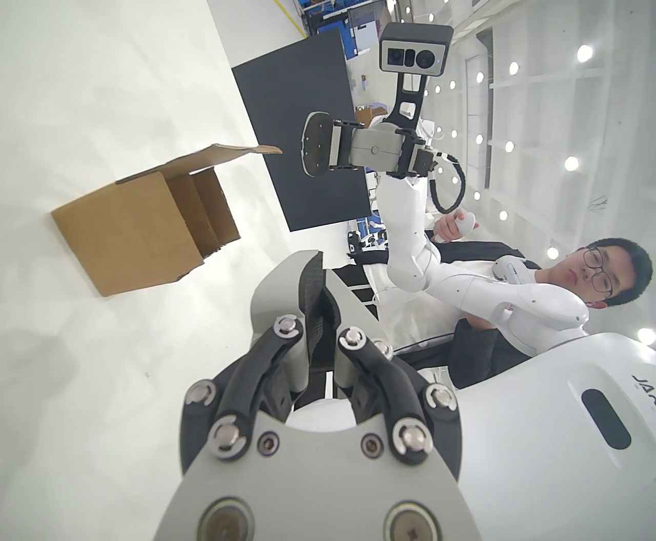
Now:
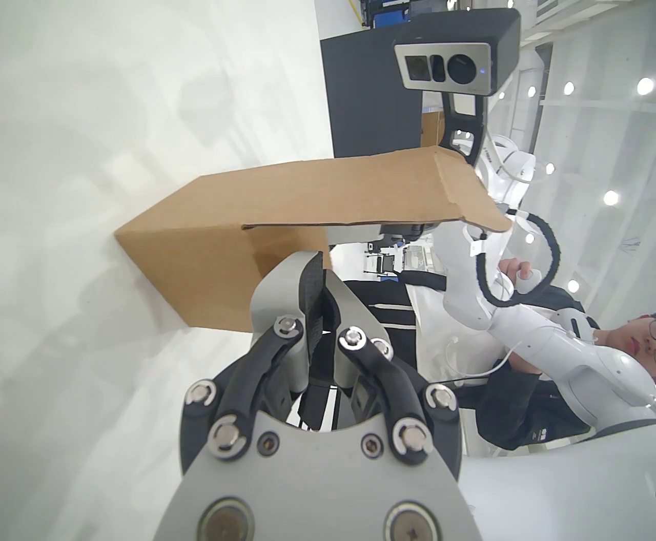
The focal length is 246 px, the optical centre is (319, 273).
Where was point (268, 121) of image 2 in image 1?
[180, 131]
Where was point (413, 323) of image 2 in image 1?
[373, 297]
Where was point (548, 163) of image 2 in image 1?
[507, 142]
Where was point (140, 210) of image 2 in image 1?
[65, 197]
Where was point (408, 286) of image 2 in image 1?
[365, 266]
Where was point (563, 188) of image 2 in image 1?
[525, 163]
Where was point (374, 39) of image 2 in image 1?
[301, 52]
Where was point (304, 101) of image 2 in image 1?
[221, 113]
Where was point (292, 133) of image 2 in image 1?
[210, 140]
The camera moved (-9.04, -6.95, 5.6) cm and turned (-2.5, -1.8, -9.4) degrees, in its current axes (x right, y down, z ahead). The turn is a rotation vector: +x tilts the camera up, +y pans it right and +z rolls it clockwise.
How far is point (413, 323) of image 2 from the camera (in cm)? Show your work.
Same point in image 1: (373, 297)
Lens distortion: small
Without the rotation = (373, 297) rotated by (2.5, 1.8, 9.4) degrees = (377, 296)
Disparity in x = 377 - 413 = -36 px
Pixels from centre = 377 - 319 = 58 px
Depth = (focal length × move right - pixels from centre × move ahead) / disparity = (246 × (-9.04) - 58 × 5.6) / (-36) = (-2223.84 - 324.8) / (-36) = -2548.64 / (-36) = 70.8 cm
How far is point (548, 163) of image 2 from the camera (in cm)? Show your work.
Same point in image 1: (507, 142)
Lens distortion: too large to triangulate
Depth ≈ 482.3 cm
